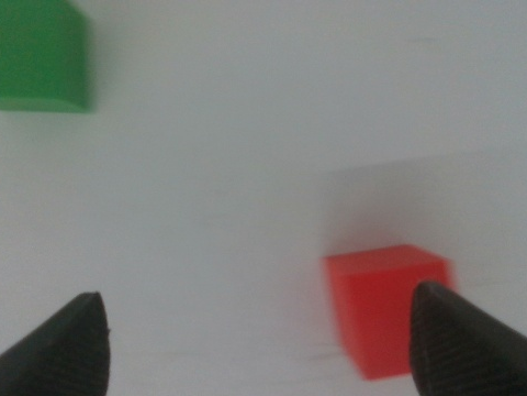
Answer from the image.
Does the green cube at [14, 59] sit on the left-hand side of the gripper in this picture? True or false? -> True
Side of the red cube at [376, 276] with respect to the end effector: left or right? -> Right
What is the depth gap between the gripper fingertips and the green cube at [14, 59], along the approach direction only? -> 12.2 centimeters
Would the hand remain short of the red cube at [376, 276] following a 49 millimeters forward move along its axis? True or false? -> True
